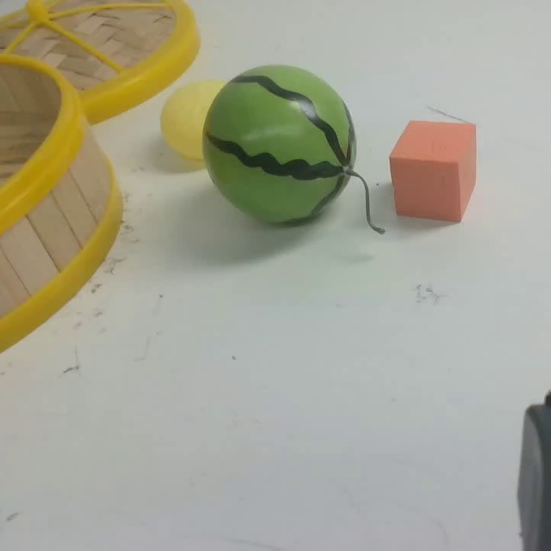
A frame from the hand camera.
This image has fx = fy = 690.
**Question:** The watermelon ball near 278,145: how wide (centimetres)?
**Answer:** 7.4 centimetres

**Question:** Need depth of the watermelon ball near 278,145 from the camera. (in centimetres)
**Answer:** 31.8 centimetres

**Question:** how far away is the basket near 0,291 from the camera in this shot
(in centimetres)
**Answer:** 31.6 centimetres

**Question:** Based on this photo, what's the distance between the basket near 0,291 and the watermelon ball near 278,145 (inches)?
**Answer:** 5.6 inches

